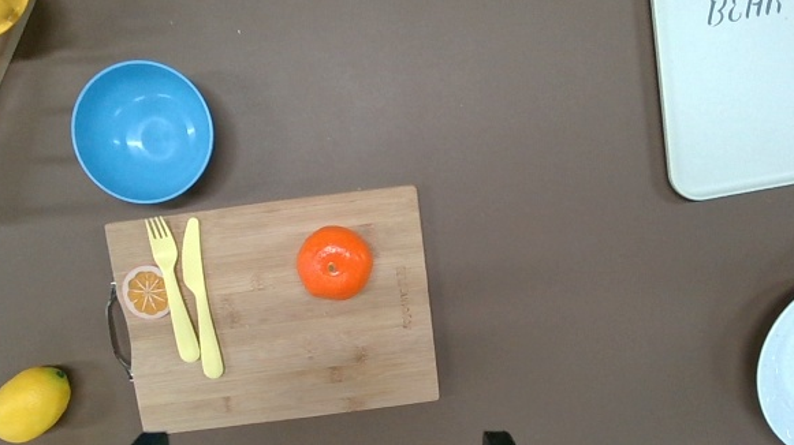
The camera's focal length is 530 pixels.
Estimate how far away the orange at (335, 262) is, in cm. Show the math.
Actual size ~ 7.1 cm
Edge pixels: (299, 255), (371, 270)
Size in the image = sqrt((371 - 299)**2 + (270 - 255)**2) = 74 px
Depth = focal length * actual size / size in the image = 530 * 7.1 / 74 = 50.9 cm
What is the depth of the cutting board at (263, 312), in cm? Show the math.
Actual size ~ 32.2 cm
Edge pixels: (128, 329), (426, 292)
Size in the image = sqrt((426 - 128)**2 + (329 - 292)**2) = 300 px
Depth = focal length * actual size / size in the image = 530 * 32.2 / 300 = 56.9 cm
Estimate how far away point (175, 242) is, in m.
0.56
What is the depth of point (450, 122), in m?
0.56
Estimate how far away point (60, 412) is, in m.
0.56
